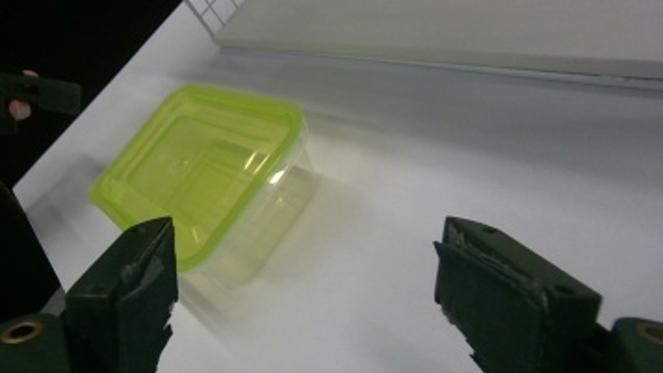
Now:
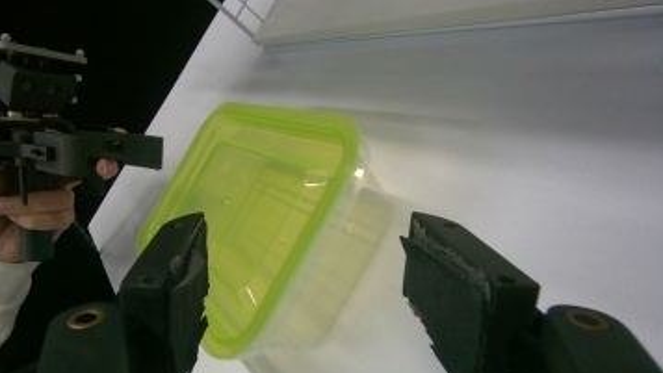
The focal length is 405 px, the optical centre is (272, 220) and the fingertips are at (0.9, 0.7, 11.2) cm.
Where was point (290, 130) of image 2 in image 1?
[246, 111]
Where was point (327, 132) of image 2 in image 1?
[278, 115]
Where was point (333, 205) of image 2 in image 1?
[268, 178]
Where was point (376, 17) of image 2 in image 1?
[321, 39]
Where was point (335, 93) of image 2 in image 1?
[281, 93]
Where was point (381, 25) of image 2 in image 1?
[324, 46]
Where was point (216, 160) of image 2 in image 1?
[172, 133]
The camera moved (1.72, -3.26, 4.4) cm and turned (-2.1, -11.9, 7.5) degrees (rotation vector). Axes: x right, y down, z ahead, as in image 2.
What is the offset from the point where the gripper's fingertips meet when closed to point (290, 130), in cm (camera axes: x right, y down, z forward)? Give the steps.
Same point in image 1: (246, 111)
Lens distortion: small
Without the rotation = (246, 111) rotated by (2.1, 11.9, -7.5) degrees = (315, 93)
Disparity in y = 93 − 130 = -37 px
Pixels from centre = 93 − 220 = -127 px
Depth = (focal length × move down − pixels from centre × move ahead) / disparity = (405 × (-3.26) − (-127) × 4.4) / (-37) = (-1320.3 − (-558.8)) / (-37) = -761.5 / (-37) = 20.6 cm
Right of the camera = (x − centre x) × depth / focal length = (290 − 272) × 20.6 / 405 = 0.9 cm
Down from the camera = (y − centre y) × depth / focal length = (130 − 220) × 20.6 / 405 = -4.6 cm
From the fingertips = (right, down, depth) − fingertips = (0.9, -4.6, 20.6) − (0.9, 0.7, 11.2) = (0.0, -5.3, 9.4) cm
Between the fingers? no
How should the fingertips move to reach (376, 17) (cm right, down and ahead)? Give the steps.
Same point in image 1: (321, 39)
Lens distortion: small
Without the rotation = (321, 39) rotated by (2.1, 11.9, -7.5) degrees = (384, 2)
Disparity in y = 2 − 17 = -15 px
Pixels from centre = 2 − 220 = -218 px
Depth = (focal length × move down − pixels from centre × move ahead) / disparity = (405 × (-3.26) − (-218) × 4.4) / (-15) = (-1320.3 − (-959.2)) / (-15) = -361.1 / (-15) = 24.1 cm
Right of the camera = (x − centre x) × depth / focal length = (376 − 272) × 24.1 / 405 = 6.2 cm
Down from the camera = (y − centre y) × depth / focal length = (17 − 220) × 24.1 / 405 = -12.1 cm
From the fingertips = (right, down, depth) − fingertips = (6.2, -12.1, 24.1) − (0.9, 0.7, 11.2) = (5.3, -12.8, 12.9) cm
Between the fingers? no
